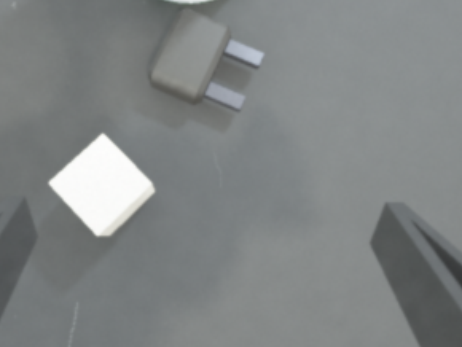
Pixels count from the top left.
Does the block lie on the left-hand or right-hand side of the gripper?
left

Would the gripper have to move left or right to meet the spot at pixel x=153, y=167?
left

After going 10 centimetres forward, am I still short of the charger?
no

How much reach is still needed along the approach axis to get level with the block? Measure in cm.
3.6 centimetres

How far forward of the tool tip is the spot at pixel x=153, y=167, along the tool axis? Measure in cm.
6.3 centimetres

